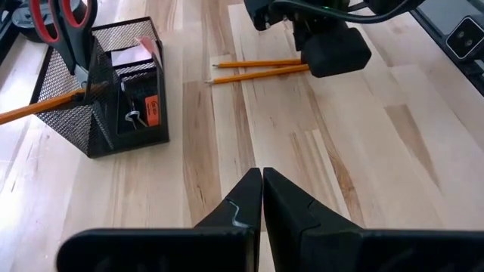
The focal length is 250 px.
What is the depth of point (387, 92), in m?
0.341
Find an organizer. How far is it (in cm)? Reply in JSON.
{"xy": [88, 121], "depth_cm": 26.5}
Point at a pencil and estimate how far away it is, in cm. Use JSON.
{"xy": [299, 68], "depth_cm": 37.0}
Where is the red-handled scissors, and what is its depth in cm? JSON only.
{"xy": [71, 42], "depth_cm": 26.8}
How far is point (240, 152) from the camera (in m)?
0.307
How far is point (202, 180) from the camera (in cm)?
29.0
